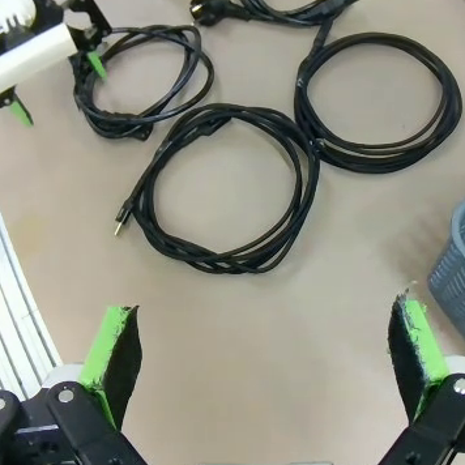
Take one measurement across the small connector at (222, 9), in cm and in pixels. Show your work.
Actual size ≈ 6.4 cm
Edges: (191, 9), (247, 9)
Size in the image = 247 − 191 = 56 px
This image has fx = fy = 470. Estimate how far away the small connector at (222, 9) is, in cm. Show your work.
Distance from the camera = focal length × actual size / size in the image = 470 × 6.4 / 56 = 53.7 cm
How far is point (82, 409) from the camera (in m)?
0.089
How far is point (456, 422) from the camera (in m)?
0.084
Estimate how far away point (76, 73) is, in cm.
50.4
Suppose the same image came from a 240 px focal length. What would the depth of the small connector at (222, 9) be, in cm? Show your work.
Distance from the camera = focal length × actual size / size in the image = 240 × 6.4 / 56 = 27.4 cm
